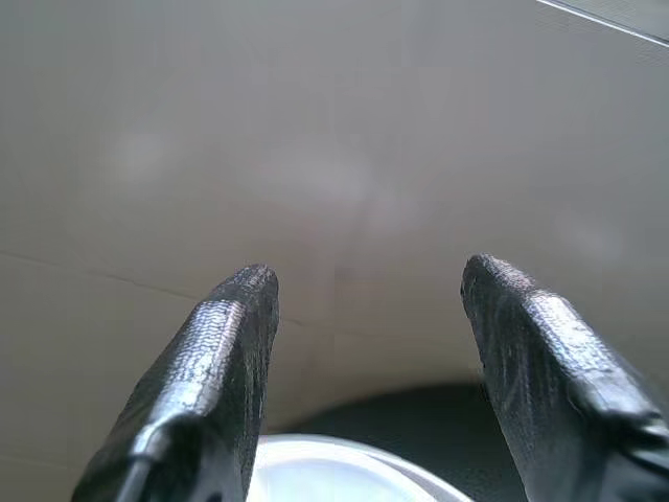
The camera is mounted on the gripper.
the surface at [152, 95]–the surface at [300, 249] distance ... 12.7 centimeters
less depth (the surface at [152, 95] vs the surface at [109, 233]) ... the surface at [152, 95]
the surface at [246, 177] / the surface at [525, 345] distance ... 21.6 centimeters
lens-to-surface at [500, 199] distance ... 26.5 centimeters
